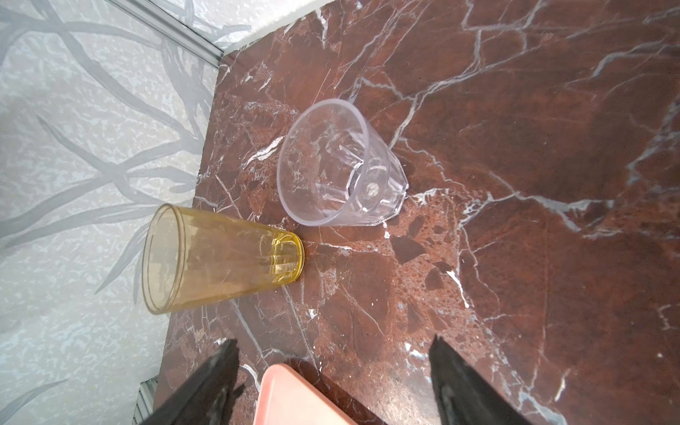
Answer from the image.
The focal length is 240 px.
- pixel 350,404 z-depth (inches): 9
- camera range to pixel 582,58 (inches): 6
- pixel 380,240 to pixel 582,58 straight line (inches): 7
